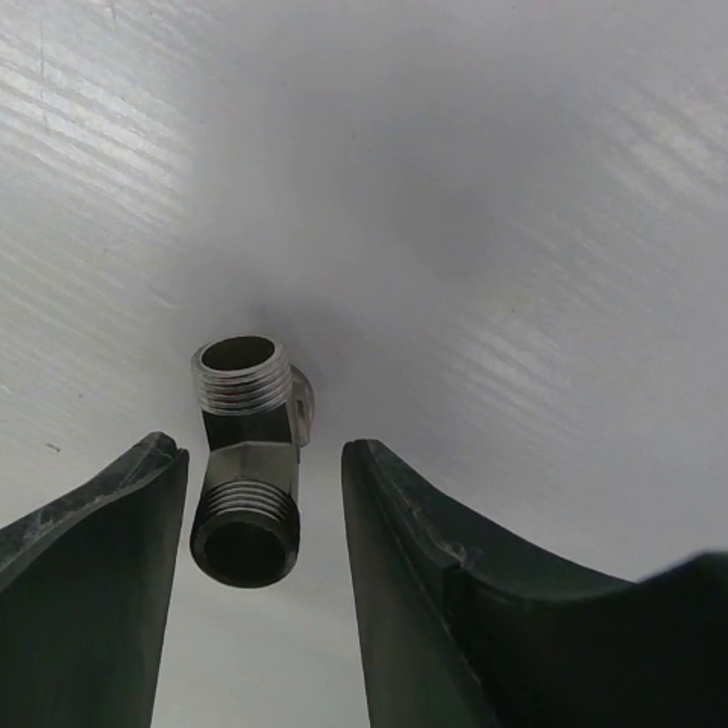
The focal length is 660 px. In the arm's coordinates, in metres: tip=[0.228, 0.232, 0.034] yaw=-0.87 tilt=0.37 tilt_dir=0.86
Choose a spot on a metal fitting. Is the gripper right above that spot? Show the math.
Metal fitting: at (252, 390)
Where the gripper would land: (261, 441)
Error right in the image ≈ -0.001 m
Error up in the image ≈ 0.020 m
Image right, in the arm's axes = (cos(yaw), sin(yaw)) = (cos(-0.87), sin(-0.87)) = (0.645, -0.764)
Image up, in the arm's axes = (-sin(yaw), cos(yaw)) = (0.764, 0.645)
Move = error right × image right + error up × image up = -0.001 × (0.645, -0.764) + 0.020 × (0.764, 0.645) = (0.015, 0.014) m
Target = tip + move = (0.228, 0.232) + (0.015, 0.014) = (0.243, 0.246) m
Distance to move = √(0.015² + 0.014²) = 0.021 m
Lined up (within 0.02 m)? 0.021 ≥ 0.02, so no
